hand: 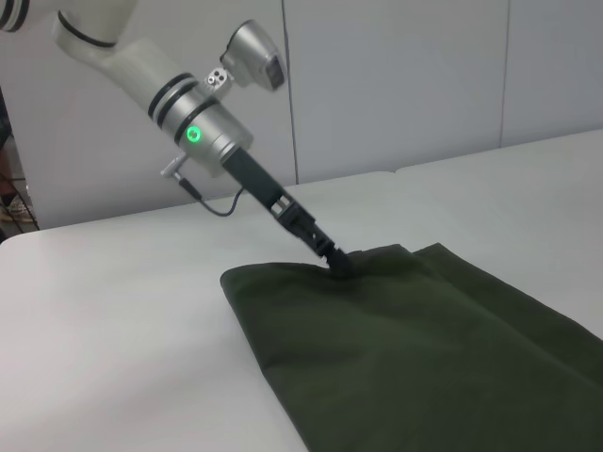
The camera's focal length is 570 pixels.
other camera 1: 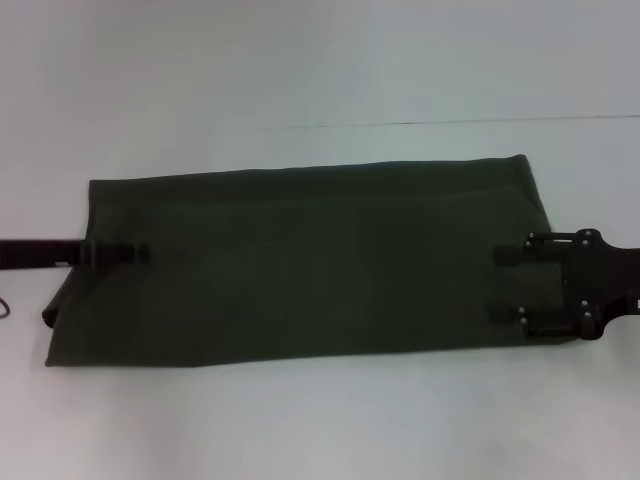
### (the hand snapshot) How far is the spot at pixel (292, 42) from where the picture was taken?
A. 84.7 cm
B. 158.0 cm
A.

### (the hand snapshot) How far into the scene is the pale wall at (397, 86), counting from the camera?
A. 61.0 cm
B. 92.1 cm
B.

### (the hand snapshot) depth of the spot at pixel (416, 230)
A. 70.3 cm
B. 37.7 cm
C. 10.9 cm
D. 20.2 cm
A.

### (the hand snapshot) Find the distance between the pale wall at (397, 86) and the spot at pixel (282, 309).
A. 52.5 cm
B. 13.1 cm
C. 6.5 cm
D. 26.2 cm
A.

